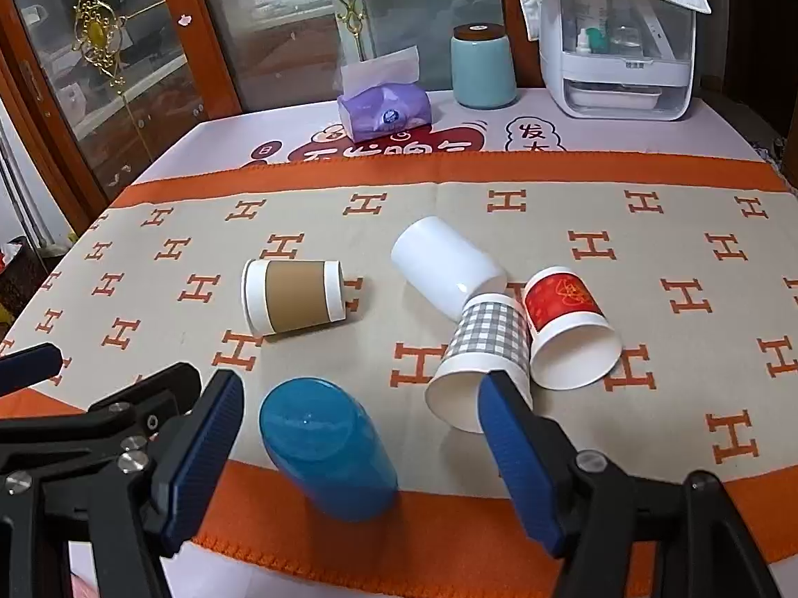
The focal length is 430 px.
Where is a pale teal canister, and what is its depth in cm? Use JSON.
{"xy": [484, 82], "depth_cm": 63.8}
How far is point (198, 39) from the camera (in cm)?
79.3
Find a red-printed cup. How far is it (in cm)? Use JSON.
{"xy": [576, 345], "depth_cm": 28.6}
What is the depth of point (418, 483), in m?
0.265
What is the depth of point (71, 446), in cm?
9.3
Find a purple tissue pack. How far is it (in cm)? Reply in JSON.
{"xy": [380, 110], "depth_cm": 63.3}
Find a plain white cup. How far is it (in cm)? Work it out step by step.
Position in the image: (437, 260)
Edges: (422, 294), (469, 242)
Size in the image = sqrt((469 - 422)**2 + (294 - 242)**2) = 70 px
Actual size ~ 6.0 cm
Depth = focal length * actual size / size in the image = 430 * 6.0 / 70 = 36.9 cm
